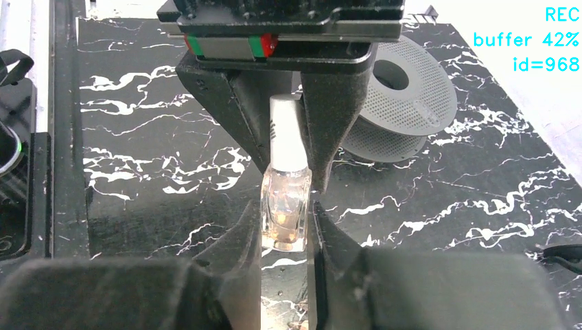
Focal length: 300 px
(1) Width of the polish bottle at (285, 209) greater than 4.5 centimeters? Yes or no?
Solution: No.
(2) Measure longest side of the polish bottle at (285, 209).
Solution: Approximately 6.7 centimeters.
